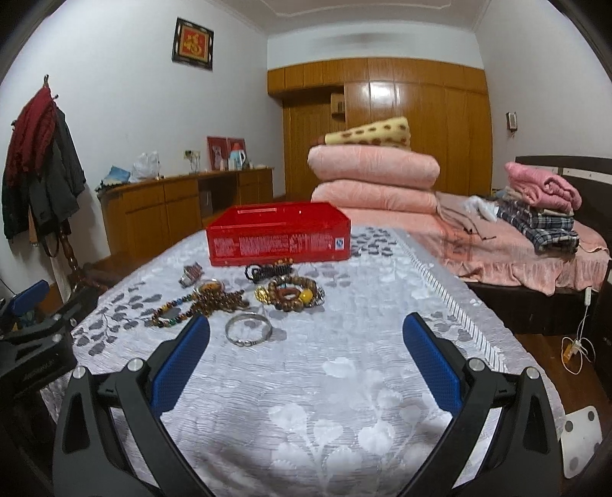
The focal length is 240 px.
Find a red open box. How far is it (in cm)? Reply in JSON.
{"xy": [279, 236], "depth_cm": 37.5}
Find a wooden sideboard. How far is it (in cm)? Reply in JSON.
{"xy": [184, 202], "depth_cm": 172.9}
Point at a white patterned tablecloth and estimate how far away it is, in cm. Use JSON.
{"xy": [344, 375], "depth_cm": 16.9}
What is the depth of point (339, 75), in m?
2.85
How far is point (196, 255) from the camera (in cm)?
43.2
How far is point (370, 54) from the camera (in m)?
2.58
